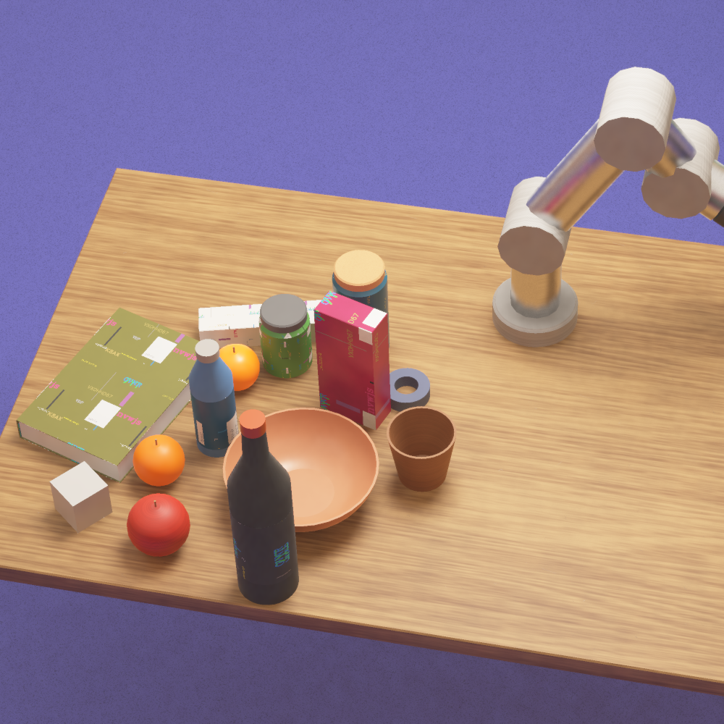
how far away is the jar at (285, 336) from the camera in this shot
(Unit: feet) Answer: 10.1 ft
Which is the closer of the two, the box at (352, 360) or pixel (416, 11)? Answer: The box at (352, 360)
From this vantage point, how far off is the book at (113, 394), in feet? Answer: 10.1 ft
How far off is pixel (380, 645) from whoever took this picture, in feet? Answer: 11.7 ft
